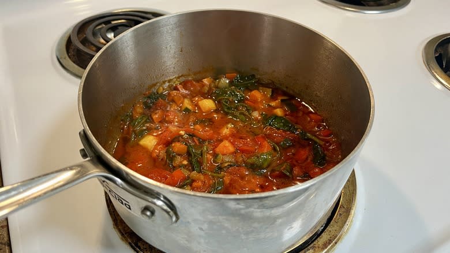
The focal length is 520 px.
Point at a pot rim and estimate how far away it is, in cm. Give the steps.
Location: (221, 196)
Opposite edges: (80, 115), (371, 126)
Size in the image = √((371 - 80)² + (126 - 115)²) = 291 px
Actual size ≈ 18.5 cm
Depth = focal length × actual size / size in the image = 520 × 18.5 / 291 = 33.1 cm
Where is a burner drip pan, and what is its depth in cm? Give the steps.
Location: (96, 36)
Opposite edges: (58, 60), (146, 9)
Size in the image = √((146 - 58)² + (60 - 9)²) = 102 px
Actual size ≈ 10.7 cm
Depth = focal length × actual size / size in the image = 520 × 10.7 / 102 = 54.5 cm
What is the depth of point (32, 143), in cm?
45.3
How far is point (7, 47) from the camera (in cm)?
53.8
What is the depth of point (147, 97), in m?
0.514
